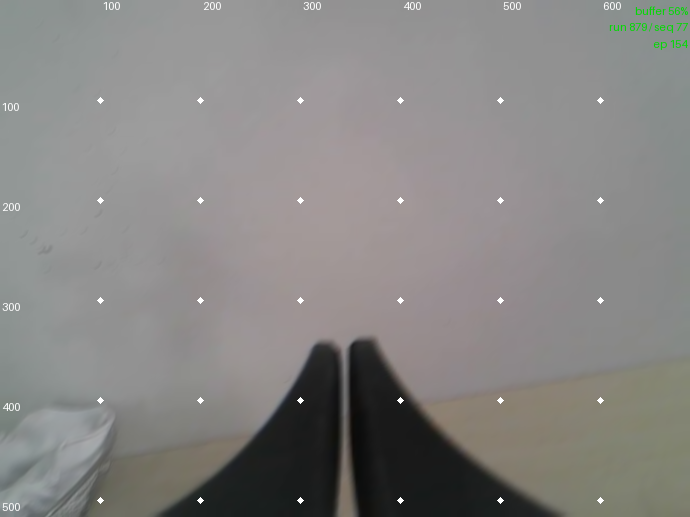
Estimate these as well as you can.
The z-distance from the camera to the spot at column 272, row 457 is 7.3 cm.
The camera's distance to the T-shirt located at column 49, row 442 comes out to 72.3 cm.
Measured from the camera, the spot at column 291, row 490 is 6.4 cm away.
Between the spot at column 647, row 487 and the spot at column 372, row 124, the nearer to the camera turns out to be the spot at column 647, row 487.
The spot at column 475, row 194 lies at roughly 60.2 cm from the camera.
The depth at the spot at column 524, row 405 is 62.1 cm.
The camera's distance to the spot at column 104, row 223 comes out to 67.5 cm.
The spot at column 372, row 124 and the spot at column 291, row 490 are 55.4 cm apart.
